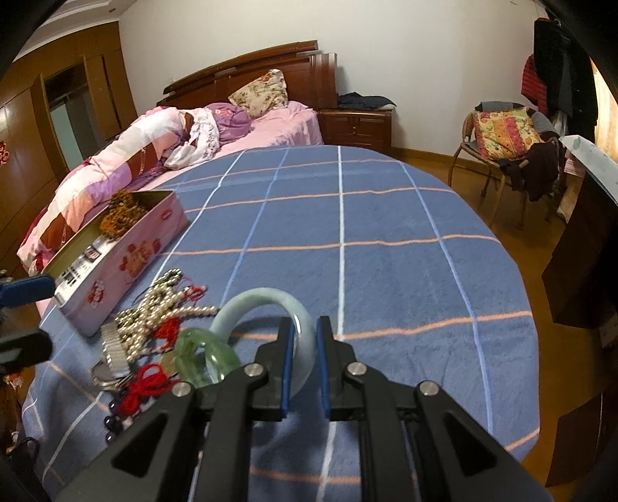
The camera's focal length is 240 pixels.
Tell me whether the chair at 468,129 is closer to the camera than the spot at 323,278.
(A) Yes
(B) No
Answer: B
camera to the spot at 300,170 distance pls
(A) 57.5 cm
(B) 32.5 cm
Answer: B
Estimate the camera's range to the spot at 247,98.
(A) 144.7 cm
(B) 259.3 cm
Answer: A
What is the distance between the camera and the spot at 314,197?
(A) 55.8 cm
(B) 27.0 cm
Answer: B
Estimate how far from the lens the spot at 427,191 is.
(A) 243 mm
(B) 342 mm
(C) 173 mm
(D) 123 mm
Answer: A
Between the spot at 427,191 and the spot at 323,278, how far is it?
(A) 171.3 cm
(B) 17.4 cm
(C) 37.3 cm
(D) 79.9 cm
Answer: B
